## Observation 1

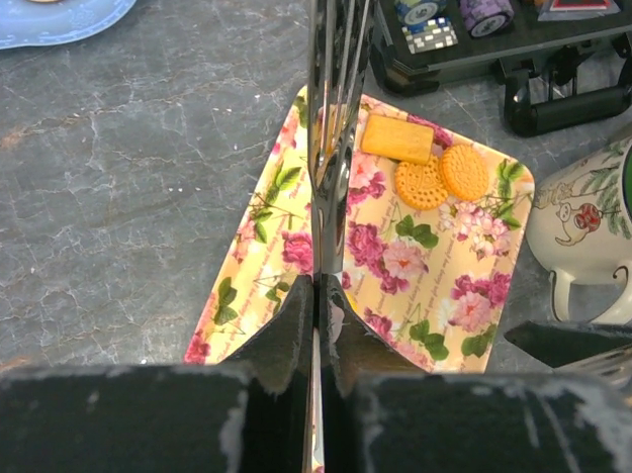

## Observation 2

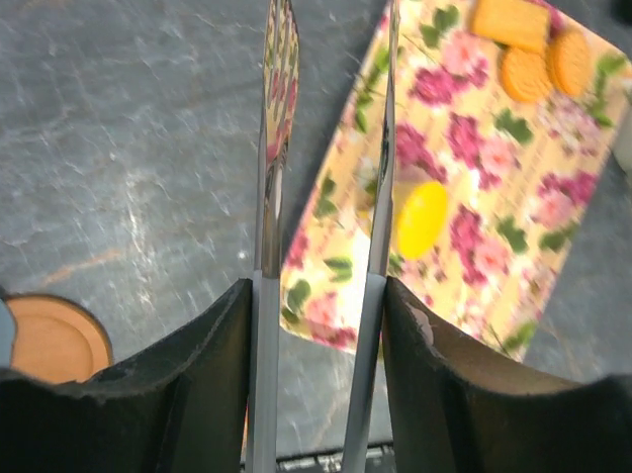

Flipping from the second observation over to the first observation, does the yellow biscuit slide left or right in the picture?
left

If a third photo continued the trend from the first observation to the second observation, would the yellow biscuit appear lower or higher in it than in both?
higher

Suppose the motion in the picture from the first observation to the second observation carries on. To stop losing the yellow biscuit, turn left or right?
right

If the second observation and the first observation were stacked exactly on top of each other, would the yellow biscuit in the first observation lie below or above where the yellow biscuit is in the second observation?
below

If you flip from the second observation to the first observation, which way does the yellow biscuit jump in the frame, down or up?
down

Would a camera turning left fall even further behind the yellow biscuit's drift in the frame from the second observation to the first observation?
no

